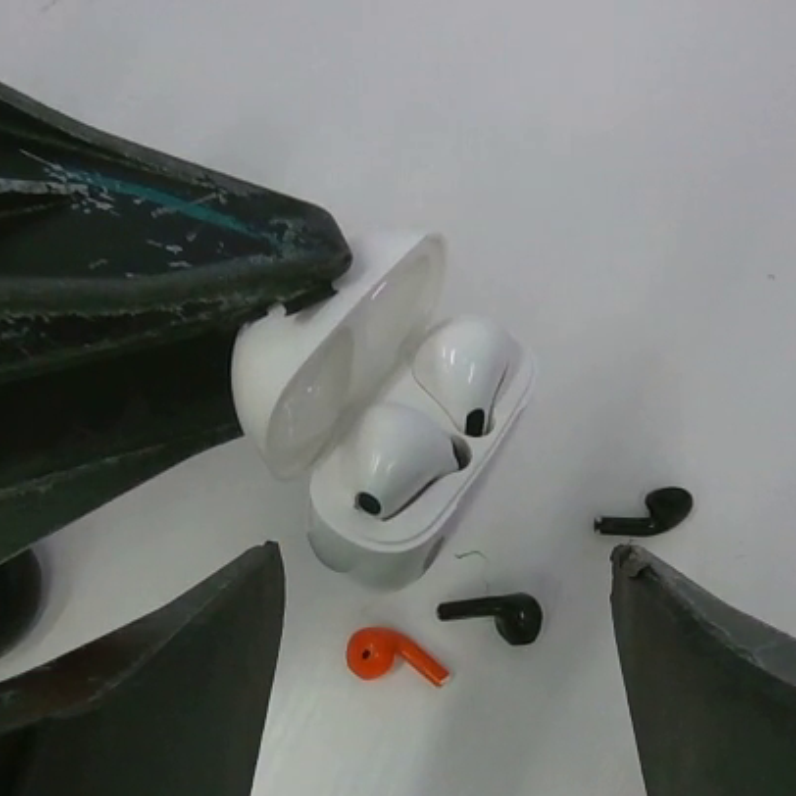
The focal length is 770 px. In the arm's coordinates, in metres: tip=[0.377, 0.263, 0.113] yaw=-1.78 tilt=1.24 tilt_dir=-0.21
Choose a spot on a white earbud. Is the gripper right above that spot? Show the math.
White earbud: pixel (463, 363)
Where the gripper would land: (447, 559)
Error right in the image ≈ 0.002 m
Error up in the image ≈ 0.014 m
Image right, in the arm's axes = (cos(yaw), sin(yaw)) = (cos(-1.78), sin(-1.78)) = (-0.208, -0.978)
Image up, in the arm's axes = (-sin(yaw), cos(yaw)) = (0.978, -0.208)
Move = error right * image right + error up * image up = 0.002 * (-0.208, -0.978) + 0.014 * (0.978, -0.208) = (0.013, -0.005) m
New position = tip + move = (0.377, 0.263) + (0.013, -0.005) = (0.390, 0.258) m
Length of the move = sqrt(0.013^2 + (-0.005)^2) = 0.014 m
Lined up (within 0.02 m)? 0.014 < 0.02, so yes
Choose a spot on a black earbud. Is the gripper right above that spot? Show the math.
Black earbud: pixel (667, 504)
Where the gripper would land: (447, 559)
Error right in the image ≈ 0.073 m
Error up in the image ≈ 0.040 m
Image right, in the arm's axes = (cos(yaw), sin(yaw)) = (cos(-1.78), sin(-1.78)) = (-0.208, -0.978)
Image up, in the arm's axes = (-sin(yaw), cos(yaw)) = (0.978, -0.208)
Move = error right * image right + error up * image up = 0.073 * (-0.208, -0.978) + 0.040 * (0.978, -0.208) = (0.024, -0.080) m
New position = tip + move = (0.377, 0.263) + (0.024, -0.080) = (0.401, 0.183) m
Length of the move = sqrt(0.024^2 + (-0.080)^2) = 0.084 m
Lined up (within 0.02 m)? 0.084 >= 0.02, so no
